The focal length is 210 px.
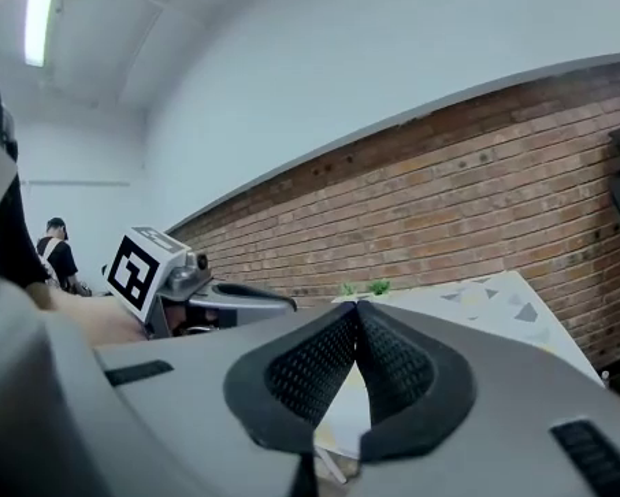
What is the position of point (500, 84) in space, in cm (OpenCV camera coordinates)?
(60.4, -52.2, 35.2)

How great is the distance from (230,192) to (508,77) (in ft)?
4.621

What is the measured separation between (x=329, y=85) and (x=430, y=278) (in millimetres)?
903

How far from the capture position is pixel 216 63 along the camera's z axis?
1122mm

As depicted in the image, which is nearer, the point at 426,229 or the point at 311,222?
the point at 426,229

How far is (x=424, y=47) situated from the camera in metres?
0.431

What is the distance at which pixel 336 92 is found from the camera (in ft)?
2.208

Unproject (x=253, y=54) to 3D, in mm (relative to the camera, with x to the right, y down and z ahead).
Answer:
(-399, -1090, 899)

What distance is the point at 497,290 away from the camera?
1.617 feet

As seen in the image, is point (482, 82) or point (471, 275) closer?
point (482, 82)

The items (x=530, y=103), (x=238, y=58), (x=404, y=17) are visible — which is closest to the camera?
(x=530, y=103)

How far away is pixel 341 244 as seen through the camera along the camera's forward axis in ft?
3.141

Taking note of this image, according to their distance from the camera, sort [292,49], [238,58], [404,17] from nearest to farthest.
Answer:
1. [404,17]
2. [292,49]
3. [238,58]

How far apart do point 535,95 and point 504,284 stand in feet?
2.358

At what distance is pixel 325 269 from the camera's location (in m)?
1.043

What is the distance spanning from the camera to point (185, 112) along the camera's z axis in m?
1.447

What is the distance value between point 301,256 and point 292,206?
0.889 feet

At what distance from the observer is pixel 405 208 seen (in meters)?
0.745

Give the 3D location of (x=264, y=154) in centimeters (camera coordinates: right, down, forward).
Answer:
(-23.7, -45.1, 95.9)

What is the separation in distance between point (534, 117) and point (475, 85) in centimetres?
28.5

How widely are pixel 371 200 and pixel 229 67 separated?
1284 mm

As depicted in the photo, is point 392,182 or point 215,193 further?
point 215,193

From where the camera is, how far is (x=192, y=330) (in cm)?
19.7
